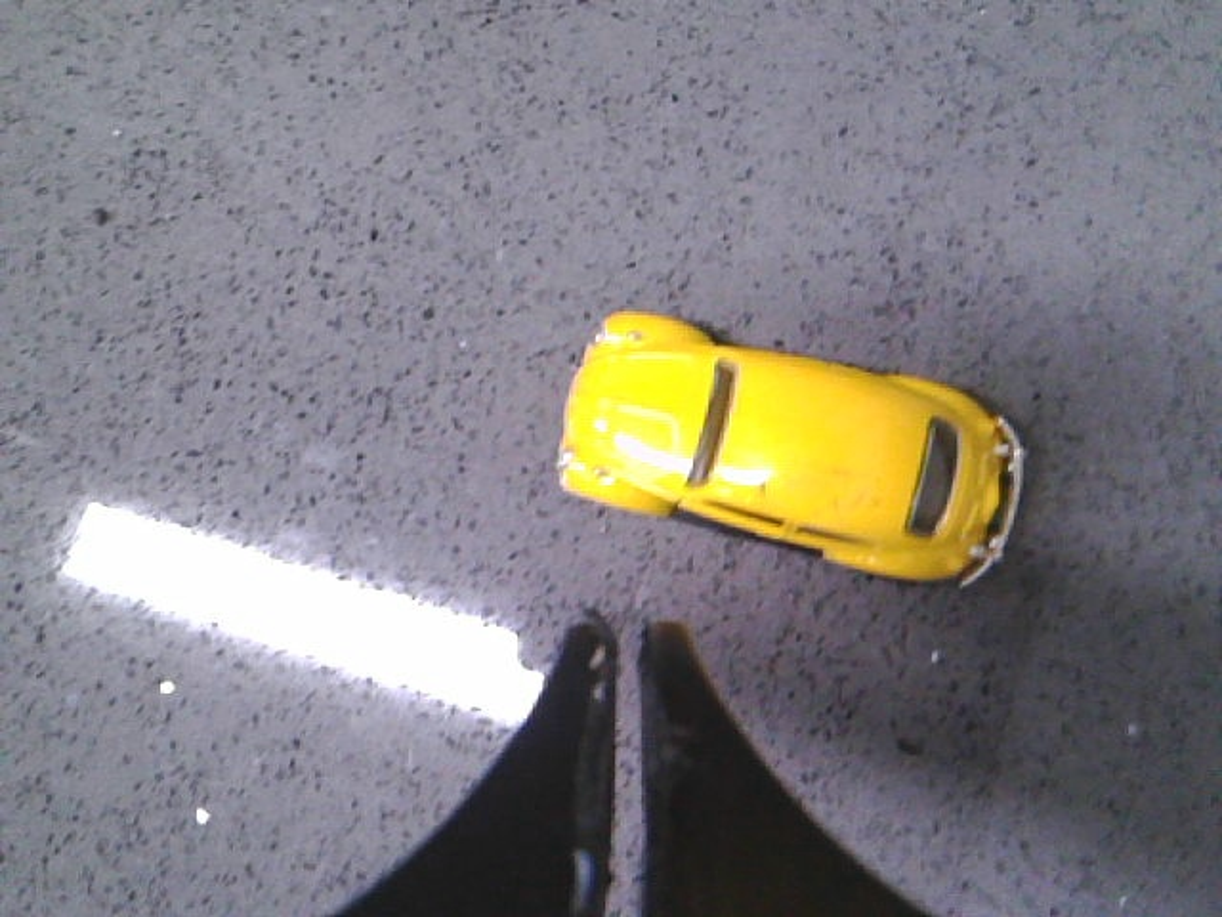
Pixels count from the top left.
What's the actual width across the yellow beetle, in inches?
1.6
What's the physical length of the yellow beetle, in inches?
4.3
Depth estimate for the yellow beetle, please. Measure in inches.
8.0
